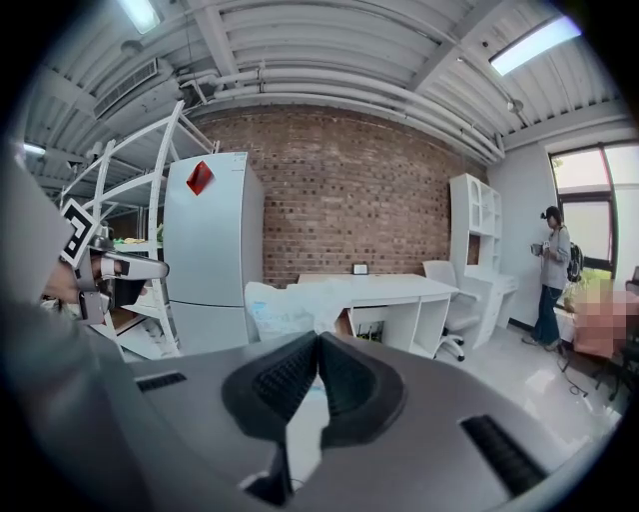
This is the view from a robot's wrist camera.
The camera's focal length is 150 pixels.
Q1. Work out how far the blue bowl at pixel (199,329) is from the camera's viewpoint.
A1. blue bowl not found

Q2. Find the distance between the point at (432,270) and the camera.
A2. approximately 141.2 cm

